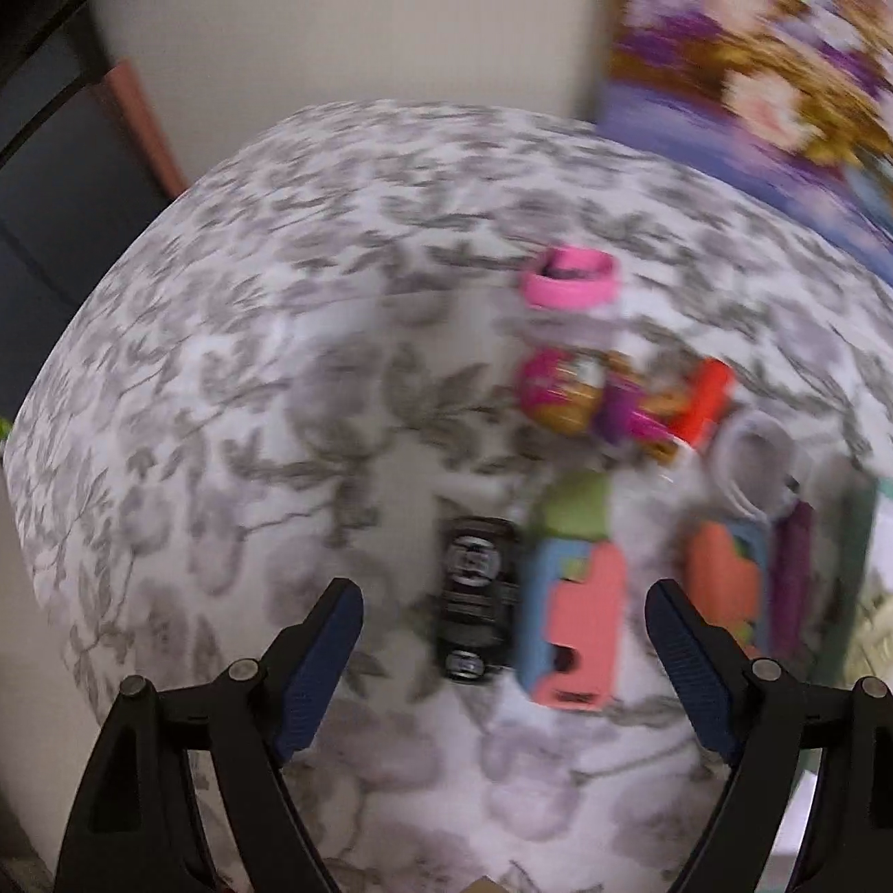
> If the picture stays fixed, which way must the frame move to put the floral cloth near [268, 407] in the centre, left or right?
left
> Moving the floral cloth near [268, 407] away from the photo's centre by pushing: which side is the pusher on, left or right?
right
